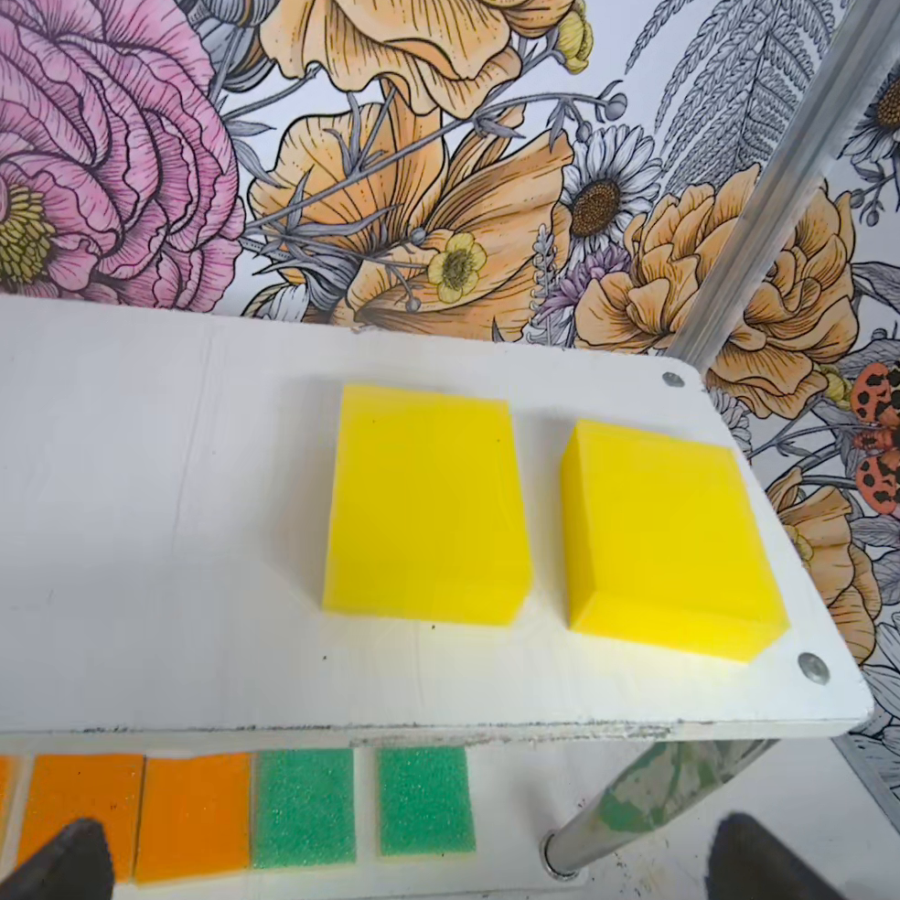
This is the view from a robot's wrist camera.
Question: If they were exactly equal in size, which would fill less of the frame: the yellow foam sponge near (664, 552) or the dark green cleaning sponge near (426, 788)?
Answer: the dark green cleaning sponge

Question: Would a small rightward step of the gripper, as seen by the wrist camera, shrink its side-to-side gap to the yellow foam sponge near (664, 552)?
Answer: yes

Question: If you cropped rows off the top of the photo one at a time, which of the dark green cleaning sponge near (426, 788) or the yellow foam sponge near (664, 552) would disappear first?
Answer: the yellow foam sponge

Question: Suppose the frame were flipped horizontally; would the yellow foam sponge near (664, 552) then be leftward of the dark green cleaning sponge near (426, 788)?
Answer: yes

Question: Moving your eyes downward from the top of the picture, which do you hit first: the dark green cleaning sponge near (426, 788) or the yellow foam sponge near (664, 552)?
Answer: the yellow foam sponge

